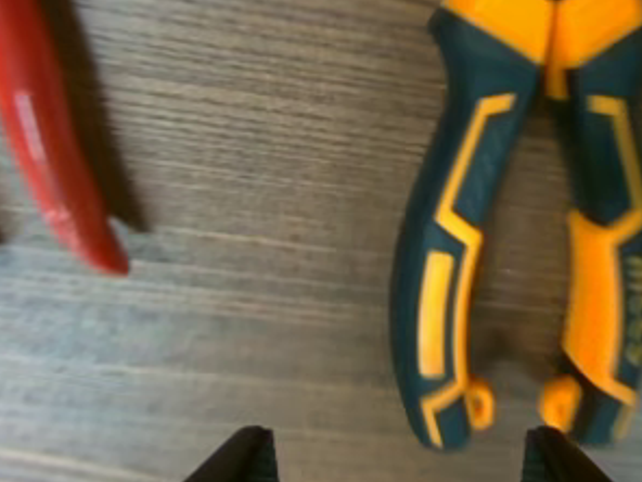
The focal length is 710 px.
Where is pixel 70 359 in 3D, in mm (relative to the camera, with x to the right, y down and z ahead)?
(-56, 26, 168)

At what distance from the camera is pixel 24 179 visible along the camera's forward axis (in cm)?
15.2

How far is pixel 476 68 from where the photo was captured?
0.121 meters

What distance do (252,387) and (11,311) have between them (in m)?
0.055

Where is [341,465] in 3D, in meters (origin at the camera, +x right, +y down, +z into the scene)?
(0.006, 0.055, 0.177)

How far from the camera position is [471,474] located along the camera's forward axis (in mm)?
176

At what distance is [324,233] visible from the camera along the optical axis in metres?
0.154

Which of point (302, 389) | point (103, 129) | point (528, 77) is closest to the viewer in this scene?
point (528, 77)

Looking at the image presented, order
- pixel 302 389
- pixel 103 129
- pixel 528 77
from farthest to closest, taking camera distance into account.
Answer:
pixel 302 389
pixel 103 129
pixel 528 77

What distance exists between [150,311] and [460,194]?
0.248ft

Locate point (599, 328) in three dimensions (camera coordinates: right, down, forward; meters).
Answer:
(0.058, 0.018, 0.140)

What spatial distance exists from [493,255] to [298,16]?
6.6 cm

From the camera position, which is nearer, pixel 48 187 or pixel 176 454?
pixel 48 187

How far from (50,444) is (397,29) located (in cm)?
12.6

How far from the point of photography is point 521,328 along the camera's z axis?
6.31 inches

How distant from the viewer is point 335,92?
142 mm

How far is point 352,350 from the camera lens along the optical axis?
6.47 inches

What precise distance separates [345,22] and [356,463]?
10.5 centimetres

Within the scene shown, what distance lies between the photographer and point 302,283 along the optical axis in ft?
0.520

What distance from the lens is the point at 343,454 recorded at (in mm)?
175

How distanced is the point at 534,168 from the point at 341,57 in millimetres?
47

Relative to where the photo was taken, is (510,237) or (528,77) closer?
(528,77)
